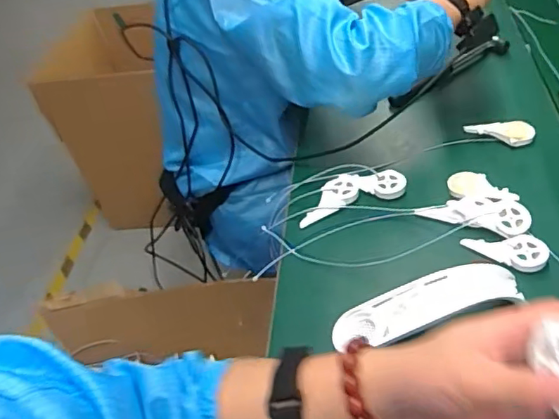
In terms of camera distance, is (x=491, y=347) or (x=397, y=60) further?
(x=397, y=60)

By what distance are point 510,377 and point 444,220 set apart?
35.3cm

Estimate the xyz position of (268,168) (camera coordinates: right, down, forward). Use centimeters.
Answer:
(-1.6, -7.1, 96.1)

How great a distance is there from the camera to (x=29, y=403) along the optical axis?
1.006 feet

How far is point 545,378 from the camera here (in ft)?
0.917

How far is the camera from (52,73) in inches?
60.54

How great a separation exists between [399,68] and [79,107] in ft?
3.828

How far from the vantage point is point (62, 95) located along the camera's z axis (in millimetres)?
1556

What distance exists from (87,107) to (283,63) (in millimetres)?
1011

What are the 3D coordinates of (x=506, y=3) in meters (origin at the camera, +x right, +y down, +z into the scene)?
(0.453, -0.410, 1.035)

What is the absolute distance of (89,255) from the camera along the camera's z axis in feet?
6.354

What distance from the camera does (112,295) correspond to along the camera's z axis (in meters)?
1.089

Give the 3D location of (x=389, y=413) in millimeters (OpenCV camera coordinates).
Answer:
(73, 133, 340)

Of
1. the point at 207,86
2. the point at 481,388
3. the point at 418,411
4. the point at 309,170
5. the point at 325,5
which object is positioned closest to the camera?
the point at 481,388

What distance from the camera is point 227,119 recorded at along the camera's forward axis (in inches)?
36.10

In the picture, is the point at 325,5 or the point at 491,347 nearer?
the point at 491,347

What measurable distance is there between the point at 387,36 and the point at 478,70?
1.078ft

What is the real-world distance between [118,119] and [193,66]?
0.760 meters

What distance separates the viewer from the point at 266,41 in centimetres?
70.2

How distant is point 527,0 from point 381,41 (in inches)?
23.83

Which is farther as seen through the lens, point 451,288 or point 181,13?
point 181,13

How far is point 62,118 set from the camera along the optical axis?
5.241 feet

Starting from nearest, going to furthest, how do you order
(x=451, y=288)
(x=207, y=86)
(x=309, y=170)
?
(x=451, y=288) → (x=309, y=170) → (x=207, y=86)
